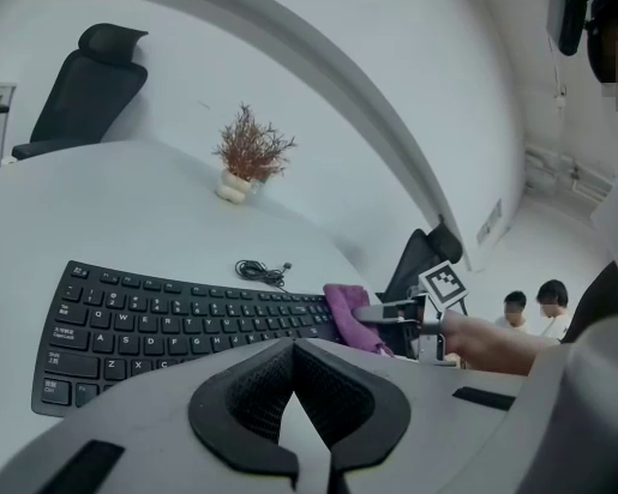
which is nearer, the keyboard near (165, 329) or the small pot near (233, 187)
(1) the small pot
(2) the keyboard
(2)
Does the camera see the spot at (307, 167) at a greater distance than the spot at (189, 215)?
(1) No
(2) Yes
(2)
What's the distance to the spot at (229, 154) from the camera position?
(1) 17.2 inches
(2) 31.3 inches
(3) 57.2 inches
(1)
Calculate the distance from the keyboard near (165, 329) to the small pot near (233, 187).
(1) 17.9 inches
(2) 10.7 inches
(3) 30.0 inches
(4) 50.2 inches
(1)
How far do you reckon the spot at (253, 372) is from the spot at (229, 154)?
(1) 20.5 inches
(2) 14.6 inches
(3) 40.4 inches
(4) 28.8 inches
(1)
Guess how far the spot at (405, 230) is from the lens.
(1) 53.8 inches
(2) 103.3 inches
(3) 28.0 inches
(1)
Please tell me the depth of the spot at (253, 372) as seen from the camera.
(1) 2.5 inches
(2) 5.1 inches
(3) 1.2 inches
(1)
Compute the depth of the spot at (184, 299) in camera coordinates.
(1) 24.7 inches
(2) 12.0 inches
(3) 5.8 inches
(3)
